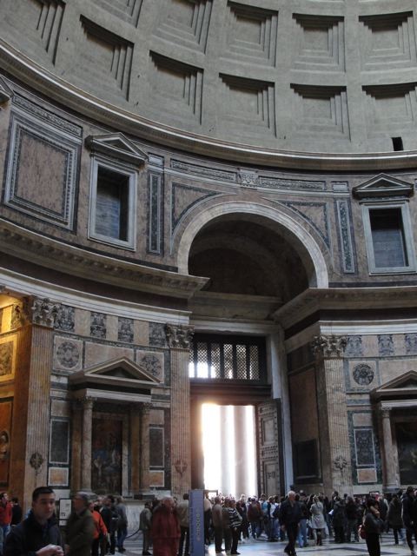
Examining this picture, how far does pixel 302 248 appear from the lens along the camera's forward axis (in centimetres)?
2334

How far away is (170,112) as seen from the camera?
23359 mm

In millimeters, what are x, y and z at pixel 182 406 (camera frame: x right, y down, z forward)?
(-821, 3972, 20156)

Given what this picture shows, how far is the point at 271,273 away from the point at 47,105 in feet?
35.6

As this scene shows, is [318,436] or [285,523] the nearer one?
[285,523]

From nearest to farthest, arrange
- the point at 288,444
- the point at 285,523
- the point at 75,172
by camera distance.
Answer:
the point at 285,523, the point at 75,172, the point at 288,444

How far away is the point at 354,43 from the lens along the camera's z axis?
25.7 m

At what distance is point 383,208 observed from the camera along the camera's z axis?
955 inches

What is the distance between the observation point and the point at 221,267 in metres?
26.2

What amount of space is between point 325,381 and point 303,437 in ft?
7.99

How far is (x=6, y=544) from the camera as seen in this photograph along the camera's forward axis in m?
4.14

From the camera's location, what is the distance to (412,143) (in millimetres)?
24953

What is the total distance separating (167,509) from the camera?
862 cm

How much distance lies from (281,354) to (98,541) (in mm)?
14284

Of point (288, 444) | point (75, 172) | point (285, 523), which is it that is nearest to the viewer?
point (285, 523)

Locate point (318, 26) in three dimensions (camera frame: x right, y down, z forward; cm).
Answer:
(438, -1003, 2592)

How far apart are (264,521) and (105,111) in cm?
1367

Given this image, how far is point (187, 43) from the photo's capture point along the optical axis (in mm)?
24062

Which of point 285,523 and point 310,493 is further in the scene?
point 310,493

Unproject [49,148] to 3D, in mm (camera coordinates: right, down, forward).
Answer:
(-4712, -3835, 19328)

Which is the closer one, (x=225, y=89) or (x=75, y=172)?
(x=75, y=172)

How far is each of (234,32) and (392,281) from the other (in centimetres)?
1129

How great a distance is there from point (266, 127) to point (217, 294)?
22.1 feet
